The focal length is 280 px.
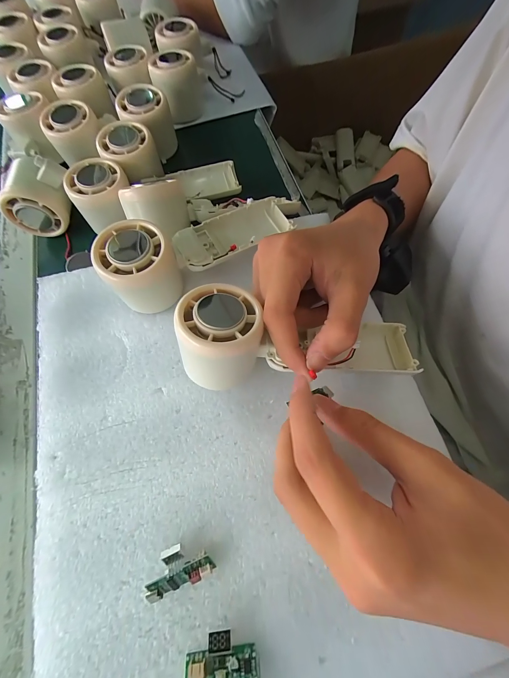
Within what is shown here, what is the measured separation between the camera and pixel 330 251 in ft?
0.568

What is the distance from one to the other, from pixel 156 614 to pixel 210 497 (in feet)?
0.213

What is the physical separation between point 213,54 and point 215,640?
2.023 feet

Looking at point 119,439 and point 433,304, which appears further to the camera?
point 433,304

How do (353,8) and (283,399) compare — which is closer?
(283,399)

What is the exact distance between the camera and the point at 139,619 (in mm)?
159

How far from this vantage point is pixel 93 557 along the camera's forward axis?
170 millimetres

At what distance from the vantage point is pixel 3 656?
179 mm

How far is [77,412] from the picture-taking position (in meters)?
0.206

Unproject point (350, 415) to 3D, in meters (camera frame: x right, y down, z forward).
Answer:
(0.053, 0.042, 0.154)

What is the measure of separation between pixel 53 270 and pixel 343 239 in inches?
11.81

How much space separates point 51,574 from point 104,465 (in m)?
0.062

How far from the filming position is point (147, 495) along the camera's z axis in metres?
0.182

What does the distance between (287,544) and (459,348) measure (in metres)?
0.224

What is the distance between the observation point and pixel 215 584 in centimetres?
16.5

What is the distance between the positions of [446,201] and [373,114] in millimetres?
630

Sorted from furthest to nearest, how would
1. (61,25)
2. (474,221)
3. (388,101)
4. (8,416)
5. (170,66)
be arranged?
(388,101) > (61,25) > (170,66) > (8,416) > (474,221)

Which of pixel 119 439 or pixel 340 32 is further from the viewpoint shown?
pixel 340 32

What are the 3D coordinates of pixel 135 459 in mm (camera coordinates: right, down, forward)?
(-81, 83, 191)

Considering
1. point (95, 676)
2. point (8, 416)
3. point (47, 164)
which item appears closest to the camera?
point (95, 676)

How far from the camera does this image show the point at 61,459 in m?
0.194

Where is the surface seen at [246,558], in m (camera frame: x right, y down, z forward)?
(-0.005, 0.133, 0.169)

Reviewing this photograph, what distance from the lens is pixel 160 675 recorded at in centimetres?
14.9
